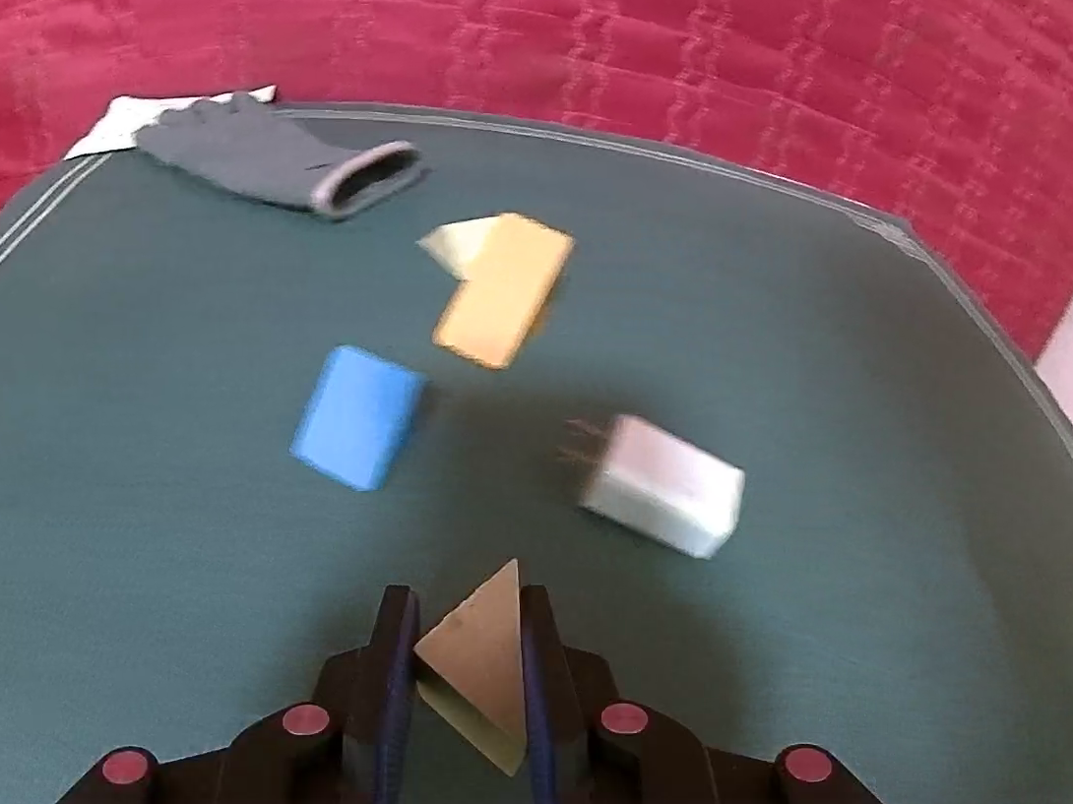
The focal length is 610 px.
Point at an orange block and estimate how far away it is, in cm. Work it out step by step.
Position in the image: (492, 310)
Endpoints: (466, 358), (541, 225)
Span in pixels = √((541 - 466)² + (358 - 225)²) = 153 px
Actual span ≈ 6.0 cm
Depth = focal length · actual span / span in pixels = 610 · 6.0 / 153 = 23.9 cm
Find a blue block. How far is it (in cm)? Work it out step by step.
Position in the image: (360, 407)
Endpoints: (332, 477), (382, 359)
Span in pixels = √((382 - 332)² + (477 - 359)²) = 128 px
Actual span ≈ 3.9 cm
Depth = focal length · actual span / span in pixels = 610 · 3.9 / 128 = 18.6 cm
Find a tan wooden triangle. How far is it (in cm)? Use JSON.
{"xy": [470, 679], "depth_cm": 10.4}
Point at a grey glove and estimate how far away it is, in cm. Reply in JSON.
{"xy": [240, 146], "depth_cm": 31.3}
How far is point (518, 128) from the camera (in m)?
0.44
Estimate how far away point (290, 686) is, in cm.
13.9
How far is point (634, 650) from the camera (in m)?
0.16
